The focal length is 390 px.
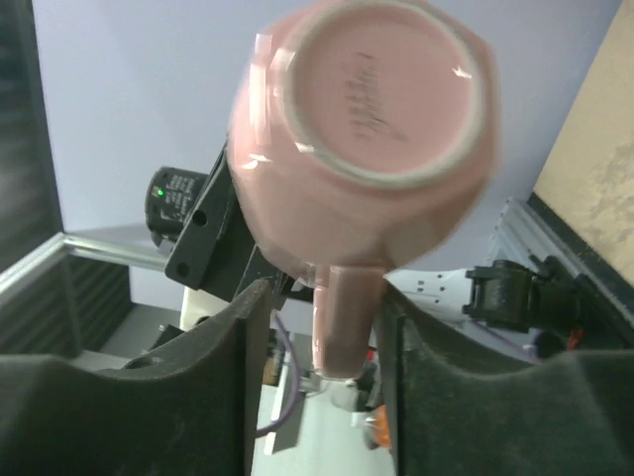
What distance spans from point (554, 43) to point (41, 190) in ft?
9.273

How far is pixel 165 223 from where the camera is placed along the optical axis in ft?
0.962

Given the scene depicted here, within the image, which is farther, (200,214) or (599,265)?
(599,265)

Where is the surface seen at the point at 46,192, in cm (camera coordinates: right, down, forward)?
(-179.0, -32.5, 247.8)

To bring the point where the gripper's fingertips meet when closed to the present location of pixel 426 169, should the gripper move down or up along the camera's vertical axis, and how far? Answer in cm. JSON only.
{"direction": "up", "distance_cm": 3.4}

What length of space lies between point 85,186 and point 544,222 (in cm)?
89.1

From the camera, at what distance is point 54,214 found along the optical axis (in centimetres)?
260.6

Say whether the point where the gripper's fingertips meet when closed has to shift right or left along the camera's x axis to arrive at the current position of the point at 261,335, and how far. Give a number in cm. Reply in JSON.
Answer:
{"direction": "left", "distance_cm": 1.9}

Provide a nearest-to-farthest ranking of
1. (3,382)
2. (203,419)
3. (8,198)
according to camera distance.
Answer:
(3,382), (203,419), (8,198)

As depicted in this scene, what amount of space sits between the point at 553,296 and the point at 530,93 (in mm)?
356

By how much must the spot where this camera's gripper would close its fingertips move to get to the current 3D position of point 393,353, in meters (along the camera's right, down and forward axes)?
(0.020, 0.013, -0.047)

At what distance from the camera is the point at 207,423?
0.070 meters

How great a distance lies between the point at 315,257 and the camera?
10.9cm

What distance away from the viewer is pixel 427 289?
1.726 feet

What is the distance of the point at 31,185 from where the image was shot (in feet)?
7.691

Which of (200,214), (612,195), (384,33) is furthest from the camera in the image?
(612,195)

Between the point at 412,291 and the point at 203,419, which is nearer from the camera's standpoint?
the point at 203,419

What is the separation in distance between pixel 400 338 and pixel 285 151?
0.053m

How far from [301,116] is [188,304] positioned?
178 mm

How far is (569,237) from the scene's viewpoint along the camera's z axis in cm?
57.8

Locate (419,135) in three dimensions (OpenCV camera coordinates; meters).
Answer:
(0.024, -0.027, 0.097)

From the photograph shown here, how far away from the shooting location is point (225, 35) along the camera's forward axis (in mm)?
640

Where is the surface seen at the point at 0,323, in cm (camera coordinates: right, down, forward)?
(-197.3, 49.1, 234.5)

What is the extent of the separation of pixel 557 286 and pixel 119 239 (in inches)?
33.45

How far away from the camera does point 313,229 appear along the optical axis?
0.102m

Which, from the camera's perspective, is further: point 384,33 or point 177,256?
point 177,256

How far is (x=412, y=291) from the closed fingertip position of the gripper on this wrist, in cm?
40.5
